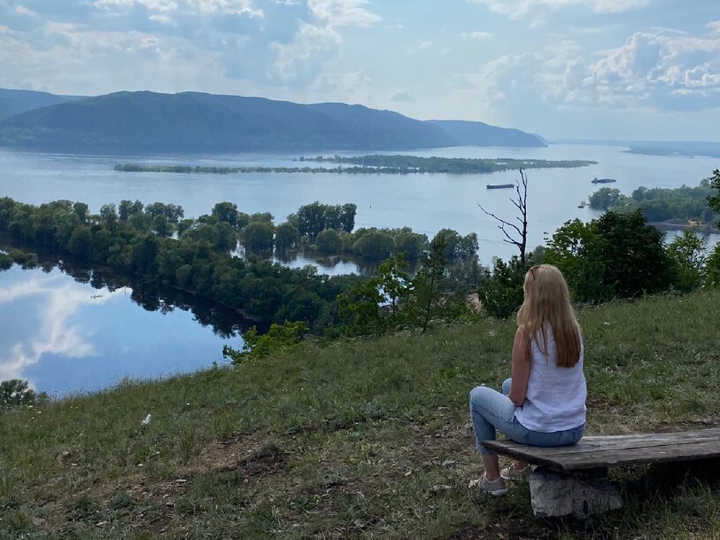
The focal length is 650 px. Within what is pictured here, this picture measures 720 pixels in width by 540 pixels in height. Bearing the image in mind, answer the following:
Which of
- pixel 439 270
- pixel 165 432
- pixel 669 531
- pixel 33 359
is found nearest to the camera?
pixel 669 531

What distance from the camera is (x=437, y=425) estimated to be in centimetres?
760

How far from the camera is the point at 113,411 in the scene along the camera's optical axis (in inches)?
447

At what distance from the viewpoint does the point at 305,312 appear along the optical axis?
52468 millimetres

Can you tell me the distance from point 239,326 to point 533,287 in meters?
55.2

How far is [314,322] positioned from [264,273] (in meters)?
16.9

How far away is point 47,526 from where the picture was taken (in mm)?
6132

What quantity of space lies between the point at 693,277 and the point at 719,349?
31413 millimetres

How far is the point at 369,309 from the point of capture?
25.4 metres

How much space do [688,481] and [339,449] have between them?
353 cm

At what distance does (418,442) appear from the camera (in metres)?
7.10

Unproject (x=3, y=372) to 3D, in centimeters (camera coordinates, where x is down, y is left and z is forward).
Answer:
(729, 2554, 5007)

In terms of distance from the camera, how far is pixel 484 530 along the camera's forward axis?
15.7 ft

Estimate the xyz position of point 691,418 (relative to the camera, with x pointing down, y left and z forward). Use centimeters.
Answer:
(154, -344, 660)

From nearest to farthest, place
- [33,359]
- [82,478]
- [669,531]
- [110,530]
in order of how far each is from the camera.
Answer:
[669,531] < [110,530] < [82,478] < [33,359]

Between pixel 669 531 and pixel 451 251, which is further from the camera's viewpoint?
pixel 451 251

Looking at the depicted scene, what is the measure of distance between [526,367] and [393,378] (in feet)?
17.6

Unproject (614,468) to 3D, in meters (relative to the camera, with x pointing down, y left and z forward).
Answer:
(1.66, -2.13, 5.41)

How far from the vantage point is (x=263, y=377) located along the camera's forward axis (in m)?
12.9

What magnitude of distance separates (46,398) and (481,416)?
42.7 feet

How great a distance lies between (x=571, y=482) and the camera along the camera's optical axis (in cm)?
471

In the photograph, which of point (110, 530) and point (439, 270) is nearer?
point (110, 530)
